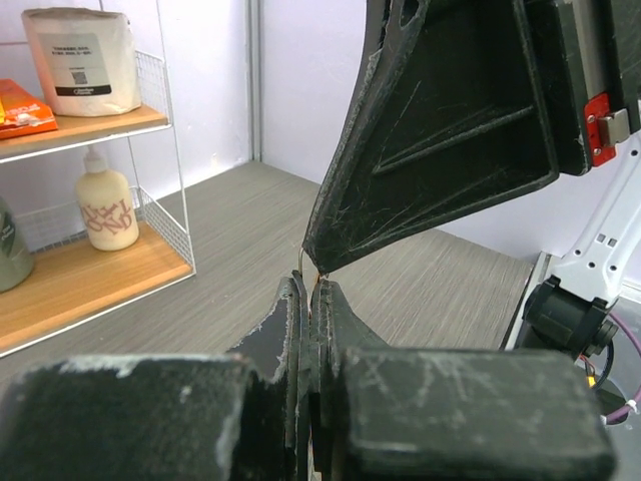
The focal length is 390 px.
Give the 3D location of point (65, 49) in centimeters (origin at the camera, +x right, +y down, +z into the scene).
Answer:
(-28.7, -21.6, 43.6)

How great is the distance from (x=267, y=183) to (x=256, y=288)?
1.207ft

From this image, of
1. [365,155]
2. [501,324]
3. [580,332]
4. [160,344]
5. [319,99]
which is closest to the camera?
[365,155]

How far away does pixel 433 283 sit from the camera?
0.660 meters

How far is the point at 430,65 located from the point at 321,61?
0.799 metres

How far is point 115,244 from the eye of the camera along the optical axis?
64.0 centimetres

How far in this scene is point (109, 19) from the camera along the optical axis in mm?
449

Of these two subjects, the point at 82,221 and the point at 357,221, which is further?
the point at 82,221

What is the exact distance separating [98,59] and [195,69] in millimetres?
388

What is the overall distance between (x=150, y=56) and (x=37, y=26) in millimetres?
115

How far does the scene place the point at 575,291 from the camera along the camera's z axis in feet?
1.386

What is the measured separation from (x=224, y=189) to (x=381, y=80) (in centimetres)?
81.0

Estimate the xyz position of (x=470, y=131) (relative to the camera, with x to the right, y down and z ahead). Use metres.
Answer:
(0.043, -0.032, 0.114)

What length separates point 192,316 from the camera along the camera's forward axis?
55.8cm

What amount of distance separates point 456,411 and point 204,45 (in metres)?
0.919

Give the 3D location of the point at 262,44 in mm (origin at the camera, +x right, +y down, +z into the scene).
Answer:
(-135, -456, 900)

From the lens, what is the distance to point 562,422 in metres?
0.032

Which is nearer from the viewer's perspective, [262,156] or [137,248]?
[137,248]

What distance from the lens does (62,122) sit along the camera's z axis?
46.2 cm

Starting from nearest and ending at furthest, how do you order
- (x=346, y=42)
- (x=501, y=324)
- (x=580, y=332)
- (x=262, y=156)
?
(x=580, y=332)
(x=501, y=324)
(x=346, y=42)
(x=262, y=156)

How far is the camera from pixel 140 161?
0.788 m

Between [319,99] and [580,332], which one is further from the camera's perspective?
[319,99]

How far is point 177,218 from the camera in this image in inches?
30.26
